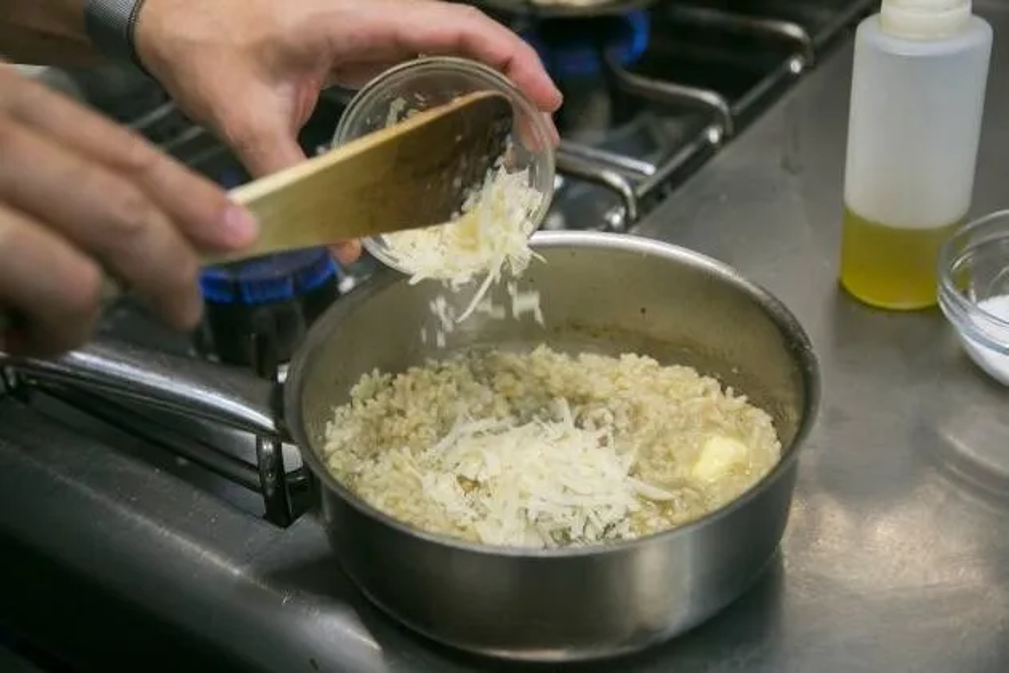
Between the saucepan rim seen at 562,241 and the wooden spoon seen at 381,178, the distance is 0.13 m.
The camera sees the spot at 542,415 at a depth of 0.83 m.
The gas burner seen at 265,308 has a depth from the camera of 0.91 m.
